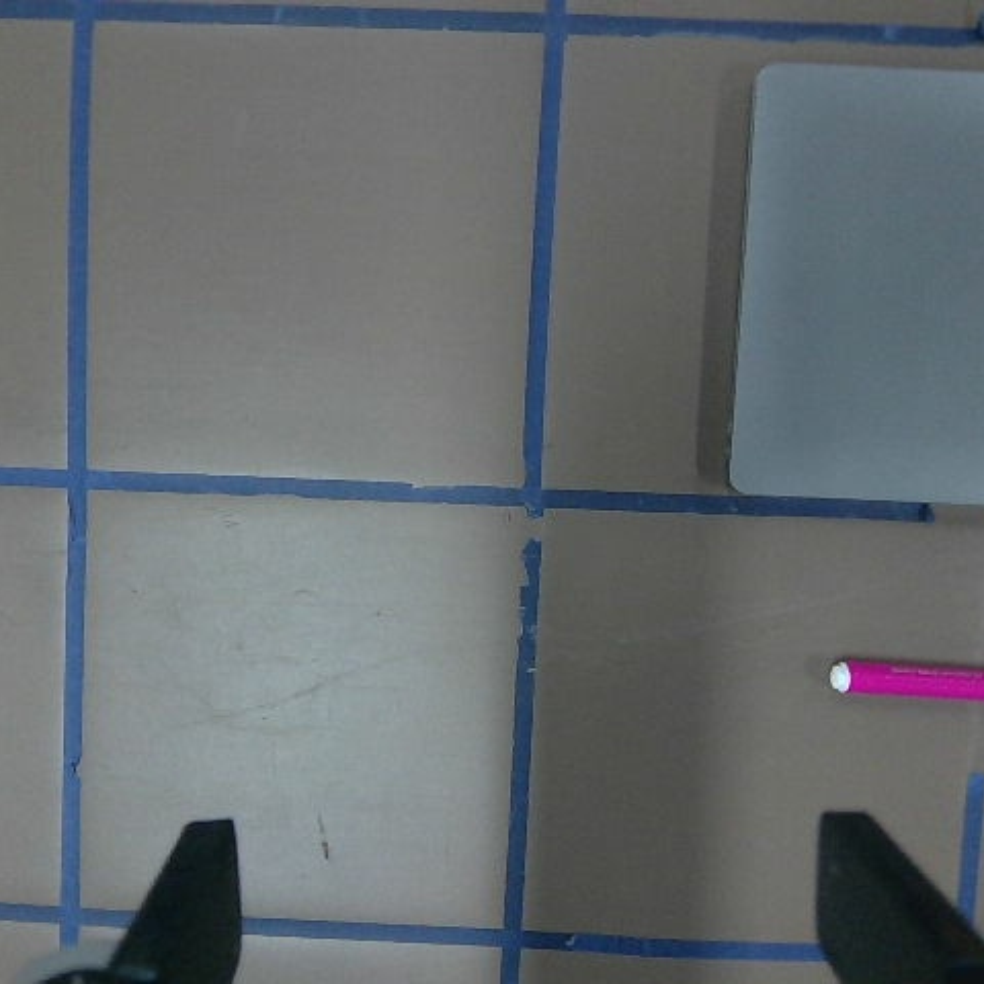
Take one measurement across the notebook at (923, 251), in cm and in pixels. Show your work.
True size ≈ 21.2 cm
Edges: (912, 502), (932, 71)
Size in pixels = √((932 − 912)² + (502 − 71)²) = 431 px
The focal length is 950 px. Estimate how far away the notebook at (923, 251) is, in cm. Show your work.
Distance = focal length × true size ÷ size in pixels = 950 × 21.2 ÷ 431 = 46.7 cm
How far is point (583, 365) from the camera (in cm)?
48.9
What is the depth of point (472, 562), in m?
0.50
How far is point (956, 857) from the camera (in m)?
0.50
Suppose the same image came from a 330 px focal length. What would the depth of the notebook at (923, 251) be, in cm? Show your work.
Distance = focal length × true size ÷ size in pixels = 330 × 21.2 ÷ 431 = 16.2 cm
